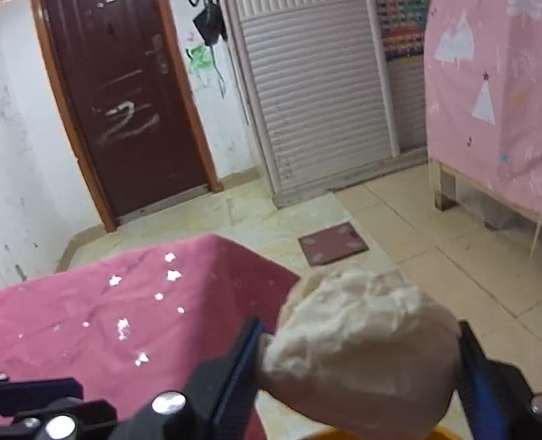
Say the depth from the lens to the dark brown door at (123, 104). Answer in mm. 2420 millimeters
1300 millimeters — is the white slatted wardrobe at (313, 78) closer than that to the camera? no
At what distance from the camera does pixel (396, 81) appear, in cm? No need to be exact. 203 centimeters
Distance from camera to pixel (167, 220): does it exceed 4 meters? no
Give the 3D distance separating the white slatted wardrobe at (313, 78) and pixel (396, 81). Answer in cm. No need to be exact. 50 centimeters
